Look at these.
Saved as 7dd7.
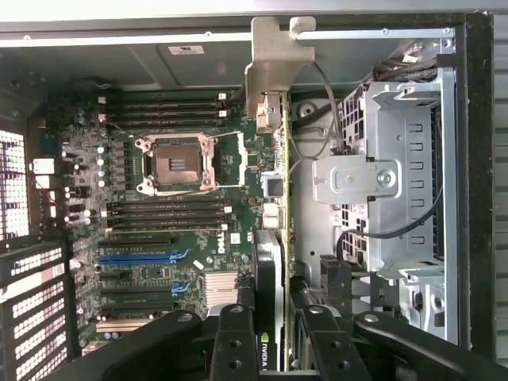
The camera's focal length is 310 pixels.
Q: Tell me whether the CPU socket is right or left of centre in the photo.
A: left
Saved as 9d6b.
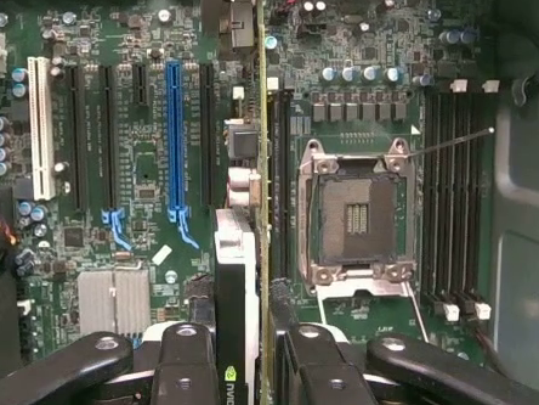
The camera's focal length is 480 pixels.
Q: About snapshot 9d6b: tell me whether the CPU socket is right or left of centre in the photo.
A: right
